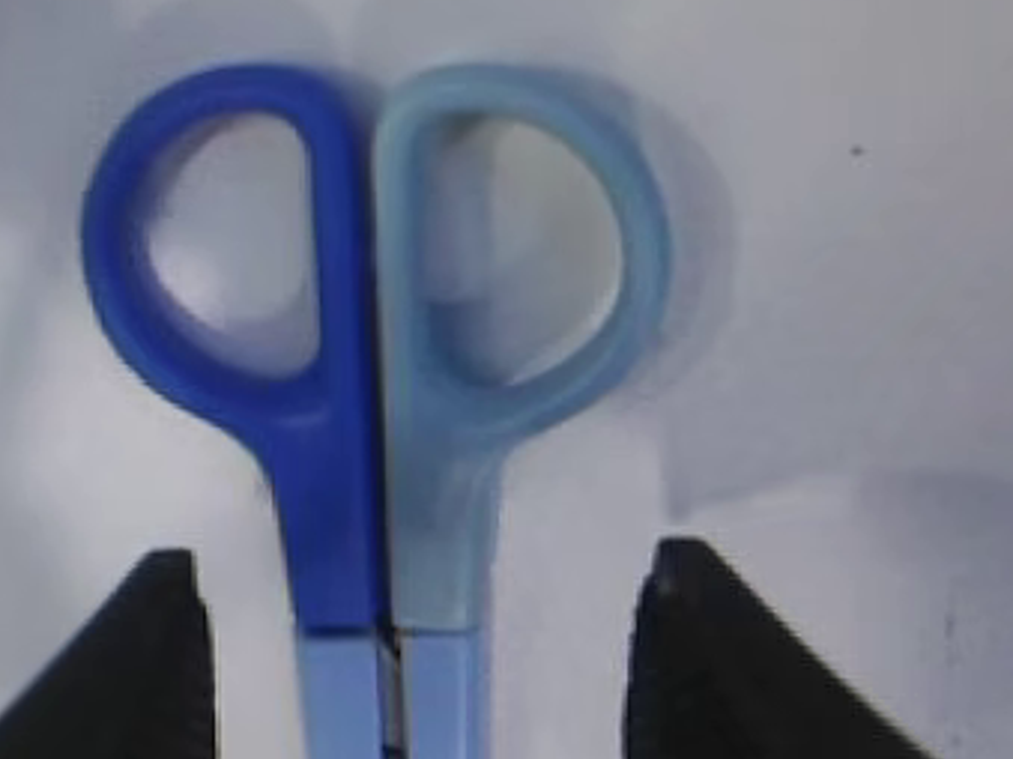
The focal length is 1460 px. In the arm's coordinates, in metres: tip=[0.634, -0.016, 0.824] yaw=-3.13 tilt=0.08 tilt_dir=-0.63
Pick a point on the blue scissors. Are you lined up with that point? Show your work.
Blue scissors: at (375, 366)
Spot straight below the gripper: (419, 482)
Gap right in the image ≈ -0.004 m
Gap up in the image ≈ 0.011 m
Image right, in the arm's axes = (cos(yaw), sin(yaw)) = (cos(-3.13), sin(-3.13)) = (-1.000, -0.012)
Image up, in the arm's axes = (-sin(yaw), cos(yaw)) = (0.012, -1.000)
Move = gap right × image right + gap up × image up = -0.004 × (-1.000, -0.012) + 0.011 × (0.012, -1.000) = (0.004, -0.011) m
Goal = tip + move = (0.634, -0.016) + (0.004, -0.011) = (0.638, -0.027) m
Length of the move = √(0.004² + (-0.011)²) = 0.012 m
Lined up (within 0.02 m)? 0.012 < 0.02, so yes
